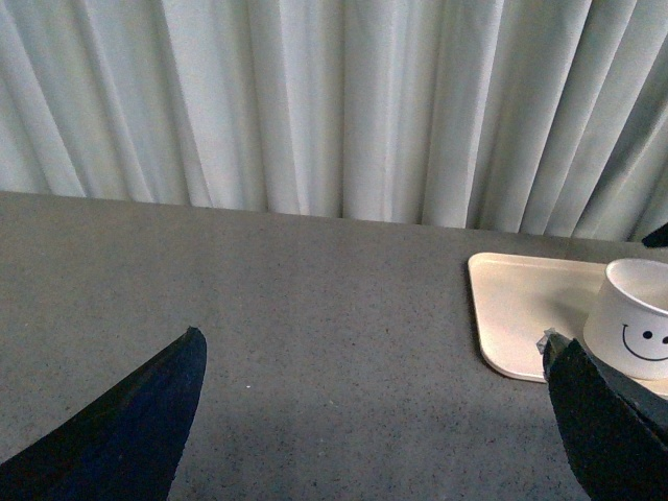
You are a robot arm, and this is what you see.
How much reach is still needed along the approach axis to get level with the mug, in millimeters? 210
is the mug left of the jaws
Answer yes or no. No
